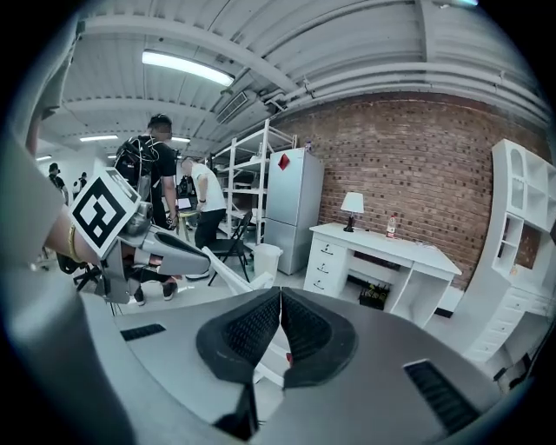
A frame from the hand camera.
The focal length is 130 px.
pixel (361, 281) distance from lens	143cm
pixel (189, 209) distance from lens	159cm
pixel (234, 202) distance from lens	264cm
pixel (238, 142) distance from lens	197cm
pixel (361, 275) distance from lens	142cm
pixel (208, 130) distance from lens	316cm
